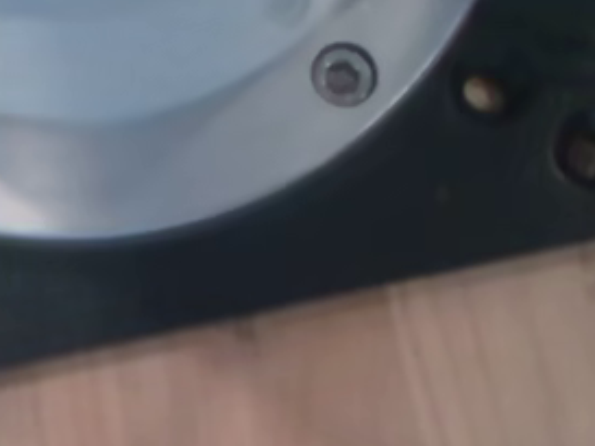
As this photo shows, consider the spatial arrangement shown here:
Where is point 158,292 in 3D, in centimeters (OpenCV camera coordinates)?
(-1.8, 0.9, 16.8)

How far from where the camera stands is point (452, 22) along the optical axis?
17.1 centimetres

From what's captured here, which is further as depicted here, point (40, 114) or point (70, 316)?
point (70, 316)

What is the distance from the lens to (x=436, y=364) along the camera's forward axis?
0.611 ft

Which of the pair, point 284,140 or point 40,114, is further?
point 284,140

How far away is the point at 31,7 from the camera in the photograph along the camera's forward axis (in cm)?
10.5

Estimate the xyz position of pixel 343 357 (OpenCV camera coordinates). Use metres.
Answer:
(0.006, 0.019, 0.186)

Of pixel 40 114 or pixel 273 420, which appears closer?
pixel 40 114

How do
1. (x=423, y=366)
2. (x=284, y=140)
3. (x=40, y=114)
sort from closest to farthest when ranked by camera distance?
(x=40, y=114) < (x=284, y=140) < (x=423, y=366)

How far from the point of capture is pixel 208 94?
13.7 cm

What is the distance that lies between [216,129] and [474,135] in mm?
48

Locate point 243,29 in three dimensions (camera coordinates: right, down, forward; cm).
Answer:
(-0.5, -1.7, 12.0)

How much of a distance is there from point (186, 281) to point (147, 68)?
50 millimetres

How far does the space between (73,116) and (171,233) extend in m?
0.035

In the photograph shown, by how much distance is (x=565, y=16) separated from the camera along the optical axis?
191 mm

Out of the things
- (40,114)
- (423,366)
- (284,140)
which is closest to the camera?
(40,114)

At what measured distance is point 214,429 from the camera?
18.3cm

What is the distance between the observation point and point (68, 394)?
0.598ft

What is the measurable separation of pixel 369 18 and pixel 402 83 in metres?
0.030

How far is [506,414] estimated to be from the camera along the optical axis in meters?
0.186

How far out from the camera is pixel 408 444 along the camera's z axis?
184 millimetres
